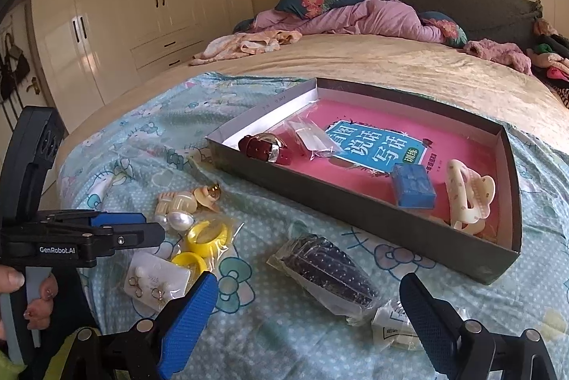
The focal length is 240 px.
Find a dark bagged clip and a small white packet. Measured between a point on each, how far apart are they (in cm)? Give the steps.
Dark bagged clip: at (331, 271), depth ≈ 13.8 cm
Small white packet: at (394, 330), depth ≈ 12.4 cm
Difference across the image ≈ 5.1 cm
Depth difference = 13.8 - 12.4 = 1.4 cm
Total distance = √(difference across the image² + depth difference²) = √(5.1² + 1.4²) = 5.3 cm
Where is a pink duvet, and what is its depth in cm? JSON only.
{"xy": [362, 18], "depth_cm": 107.5}
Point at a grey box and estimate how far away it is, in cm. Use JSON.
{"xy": [374, 219], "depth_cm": 16.7}
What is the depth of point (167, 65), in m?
1.674
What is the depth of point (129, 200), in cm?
23.3
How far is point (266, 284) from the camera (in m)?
0.164
